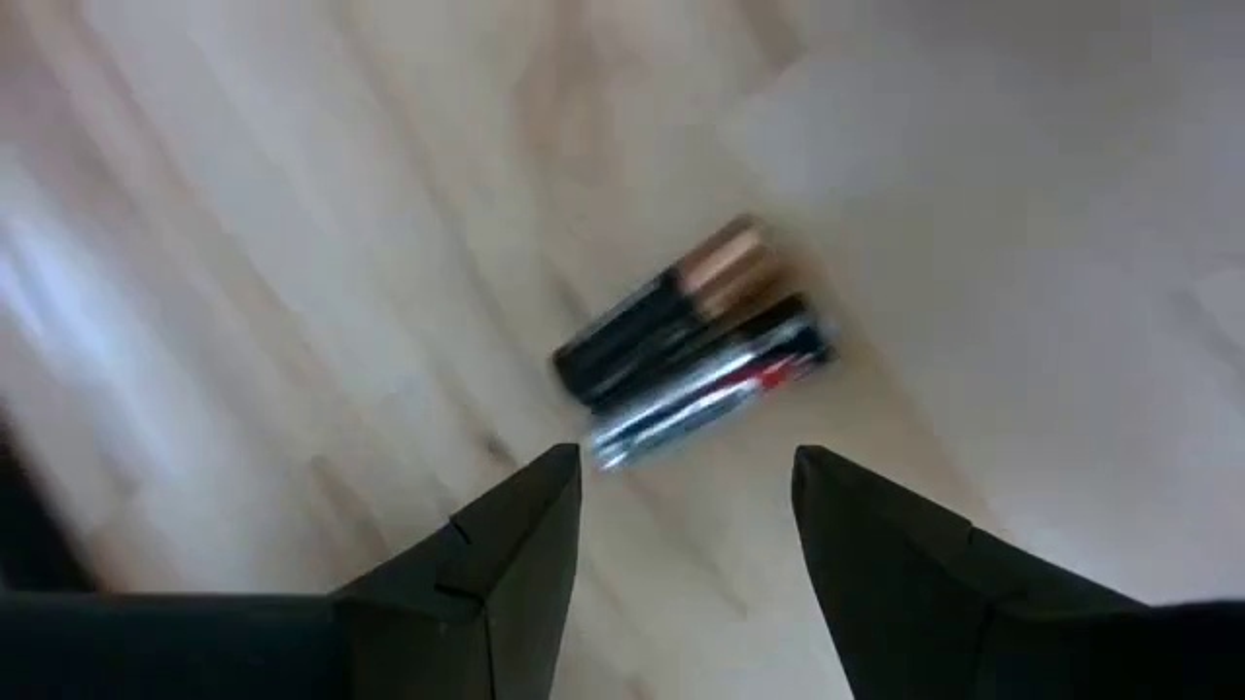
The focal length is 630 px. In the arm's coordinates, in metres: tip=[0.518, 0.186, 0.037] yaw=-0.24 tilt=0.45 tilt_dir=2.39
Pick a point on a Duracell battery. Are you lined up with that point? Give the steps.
Duracell battery: pixel (675, 310)
Going straight down, the gripper lands at: (716, 439)
Gap right in the image ≈ -0.004 m
Gap up in the image ≈ 0.027 m
Image right, in the arm's axes = (cos(yaw), sin(yaw)) = (cos(-0.24), sin(-0.24)) = (0.971, -0.238)
Image up, in the arm's axes = (-sin(yaw), cos(yaw)) = (0.238, 0.971)
Move = gap right × image right + gap up × image up = -0.004 × (0.971, -0.238) + 0.027 × (0.238, 0.971) = (0.003, 0.027) m
Goal = tip + move = (0.518, 0.186) + (0.003, 0.027) = (0.521, 0.213) m
Length of the move = √(0.003² + 0.027²) = 0.027 m
Lined up (within 0.02 m)? 0.027 ≥ 0.02, so no
